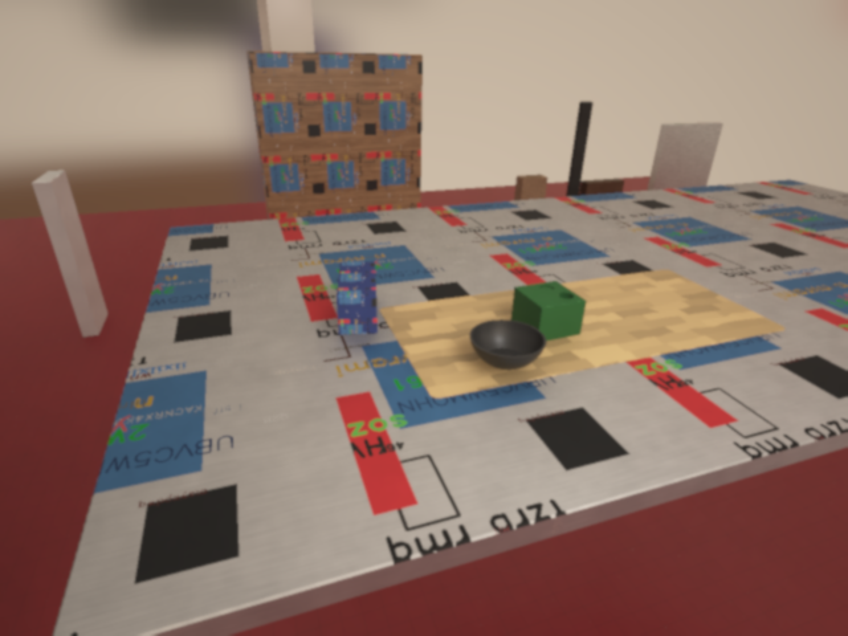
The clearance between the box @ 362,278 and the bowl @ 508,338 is 13.6 centimeters.
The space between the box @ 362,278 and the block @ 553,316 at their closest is 20.0 centimeters.
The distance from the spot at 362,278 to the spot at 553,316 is 27.6 centimeters.
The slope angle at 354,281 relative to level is 0°.
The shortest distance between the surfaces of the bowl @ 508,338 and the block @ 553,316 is 2.1 centimeters.
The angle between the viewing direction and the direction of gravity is 63°.
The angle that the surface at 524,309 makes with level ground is 90°.
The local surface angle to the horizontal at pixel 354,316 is 90°.
